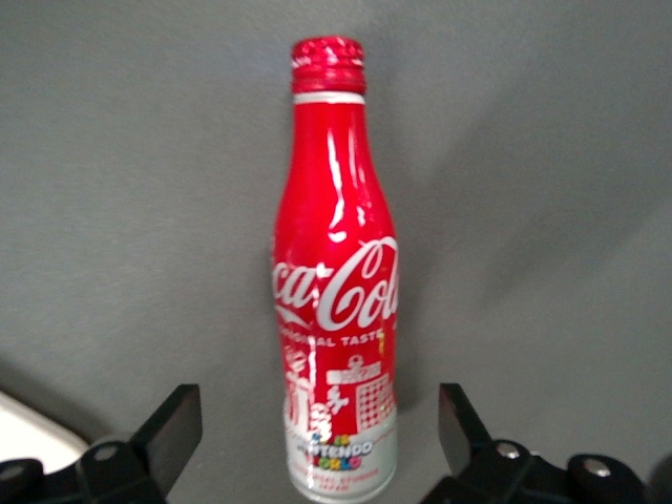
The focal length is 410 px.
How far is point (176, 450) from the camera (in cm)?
12.0
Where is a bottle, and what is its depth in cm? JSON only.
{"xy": [336, 272], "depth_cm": 13.7}
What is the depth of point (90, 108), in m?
0.164
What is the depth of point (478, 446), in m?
0.102
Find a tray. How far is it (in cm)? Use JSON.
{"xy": [21, 422], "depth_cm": 18.5}
